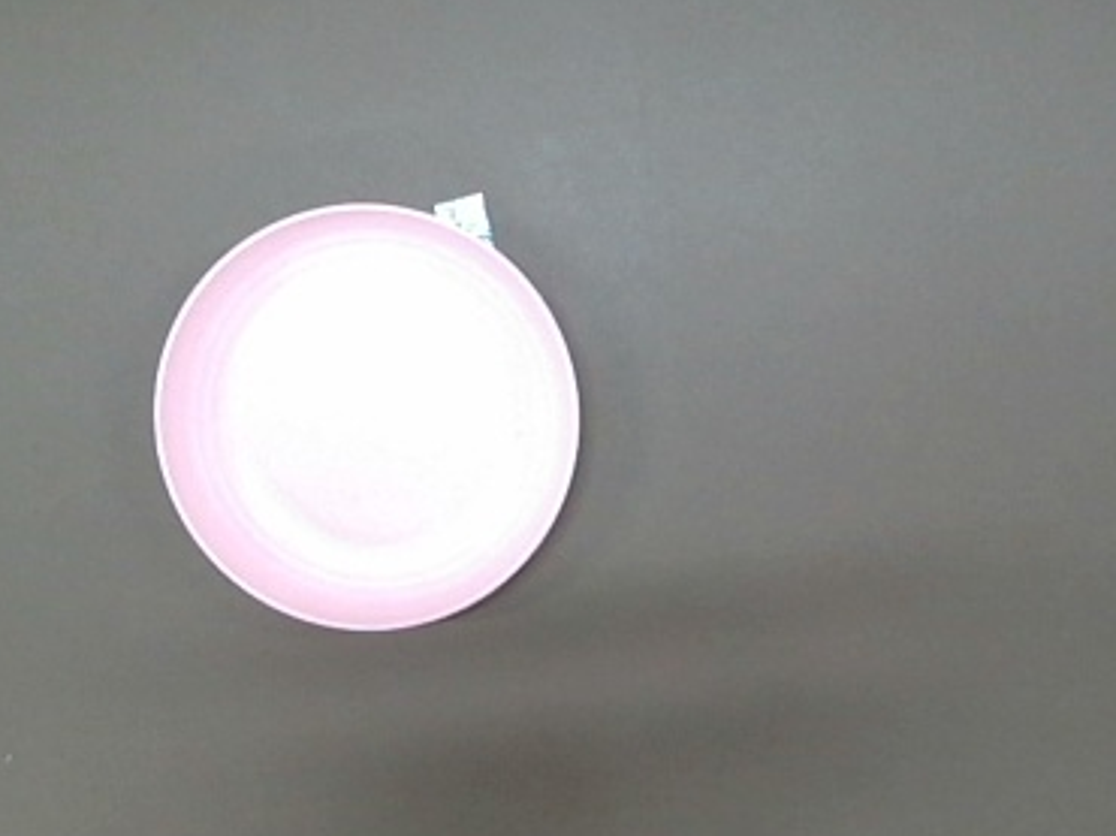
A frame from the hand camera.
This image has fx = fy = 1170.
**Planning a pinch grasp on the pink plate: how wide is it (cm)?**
19.3

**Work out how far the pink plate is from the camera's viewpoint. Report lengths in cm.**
55.0

